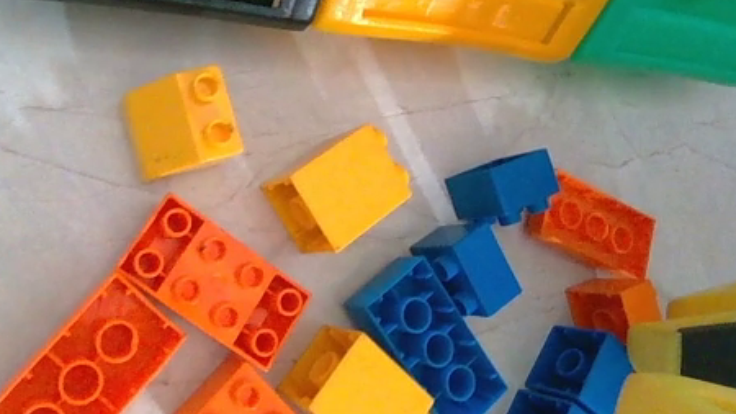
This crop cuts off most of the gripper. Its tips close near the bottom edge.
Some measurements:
How far do the arm's fingertips sit from the small yellow brick near column 182, row 120 in millimetres? Leave out the unit.
Answer: 137
Lateral shift needed to align the end effector with the studded orange brick near column 185, row 259 in millimetres? Leave out the unit. Positive means right.
Answer: -34
please estimate depth for the studded orange brick near column 185, row 259
Use millimetres. Leave out the unit.
Answer: 216
